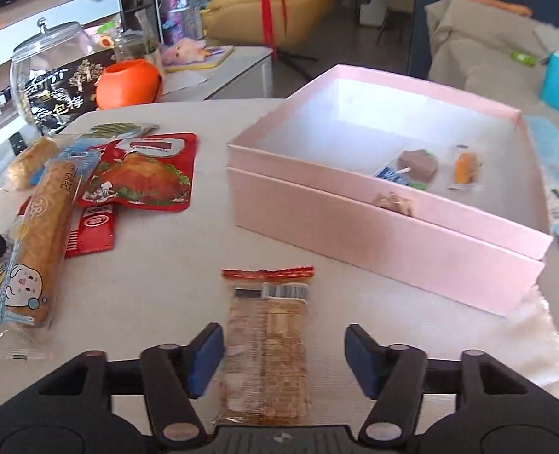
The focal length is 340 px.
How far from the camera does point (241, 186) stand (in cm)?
22.5

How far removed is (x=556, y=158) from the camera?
480mm

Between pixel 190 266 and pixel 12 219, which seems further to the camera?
pixel 12 219

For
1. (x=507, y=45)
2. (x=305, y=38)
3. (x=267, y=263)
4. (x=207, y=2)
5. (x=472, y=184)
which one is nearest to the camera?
(x=267, y=263)

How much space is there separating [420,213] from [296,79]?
198.0 centimetres

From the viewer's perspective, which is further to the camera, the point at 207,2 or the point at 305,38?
the point at 207,2

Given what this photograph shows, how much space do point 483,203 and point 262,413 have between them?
0.802 ft

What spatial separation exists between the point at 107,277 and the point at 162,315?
0.058 metres

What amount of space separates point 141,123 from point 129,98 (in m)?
0.326

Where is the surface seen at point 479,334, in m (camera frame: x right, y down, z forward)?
(0.119, 0.062, 0.172)

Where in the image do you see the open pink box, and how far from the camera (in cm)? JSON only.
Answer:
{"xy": [388, 198], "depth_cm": 17.6}

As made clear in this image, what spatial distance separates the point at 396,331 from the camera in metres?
0.180

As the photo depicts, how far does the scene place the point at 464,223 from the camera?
16.0 cm

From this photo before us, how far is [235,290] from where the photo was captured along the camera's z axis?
0.622ft

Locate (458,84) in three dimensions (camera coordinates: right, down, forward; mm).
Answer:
(588, -482, 956)

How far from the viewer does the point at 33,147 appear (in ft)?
1.032

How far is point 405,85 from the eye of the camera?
0.307 metres

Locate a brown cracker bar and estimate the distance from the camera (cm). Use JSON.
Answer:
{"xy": [267, 345], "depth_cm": 15.7}

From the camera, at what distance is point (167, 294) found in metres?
0.208
